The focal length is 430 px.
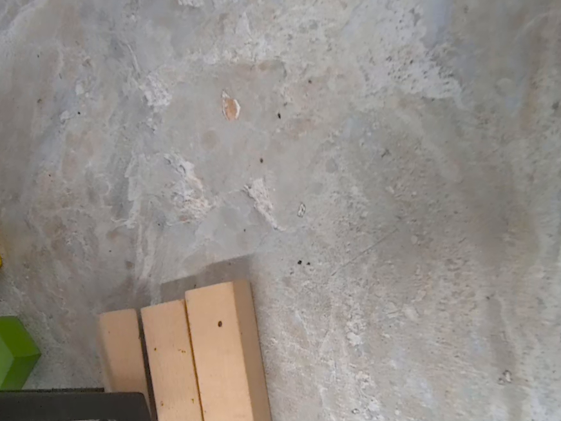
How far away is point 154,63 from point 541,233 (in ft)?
0.590

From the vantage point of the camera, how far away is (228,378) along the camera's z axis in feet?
0.561

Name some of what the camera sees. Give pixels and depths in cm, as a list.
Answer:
- green block [0, 355]: 23.5 cm

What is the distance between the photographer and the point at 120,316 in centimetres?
19.9

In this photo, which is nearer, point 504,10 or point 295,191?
point 504,10

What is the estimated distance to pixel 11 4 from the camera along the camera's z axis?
0.272 m

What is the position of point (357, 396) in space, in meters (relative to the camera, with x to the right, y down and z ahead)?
(0.030, 0.069, 0.160)

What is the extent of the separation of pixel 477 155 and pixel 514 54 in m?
0.032

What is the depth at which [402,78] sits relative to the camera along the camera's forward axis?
0.167 meters

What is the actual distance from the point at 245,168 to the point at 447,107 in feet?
0.276

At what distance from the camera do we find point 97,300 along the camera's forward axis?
0.227m

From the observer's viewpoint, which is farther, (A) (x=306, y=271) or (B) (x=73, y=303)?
(B) (x=73, y=303)

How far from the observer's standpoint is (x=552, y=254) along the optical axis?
0.450 ft

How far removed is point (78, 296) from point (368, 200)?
16.3cm

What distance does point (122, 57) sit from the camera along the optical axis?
23.2cm

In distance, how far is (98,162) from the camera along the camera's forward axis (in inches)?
9.22

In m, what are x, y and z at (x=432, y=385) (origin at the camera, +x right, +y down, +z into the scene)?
(0.056, 0.060, 0.148)

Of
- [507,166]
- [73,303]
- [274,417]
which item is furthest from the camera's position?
[73,303]
